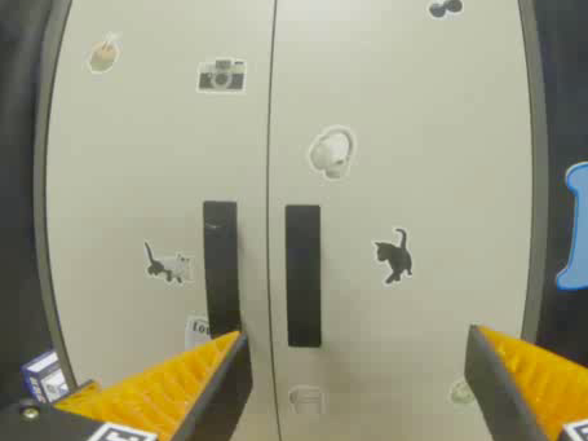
Let me know how far beyond the pale double-door shoe cabinet located at x=402, y=78 point x=18, y=115 sits along the viewing direction. A rough figure will do.
Answer:
approx. 0.26m
Is point x=434, y=34 out past 0.22m from the camera? Write 1 for yes and 0 for no.
Answer:
1
Say which is more distant from the camera: point x=4, y=154 or point x=371, y=386.
Answer:
point x=4, y=154
Compute the depth of point x=297, y=259 in camera coordinates. A rough figure will do.
Answer:
approx. 0.38m
How far from the camera would you say point x=332, y=17 is? A rough figure will do.
Answer:
approx. 0.35m
What's the range from the camera to point x=288, y=252? A rough figure will do.
Answer:
approx. 0.39m
how far away is point x=18, y=115 from the pale double-door shoe cabinet located at x=402, y=78
A rough figure will do.
Answer:
approx. 0.66m
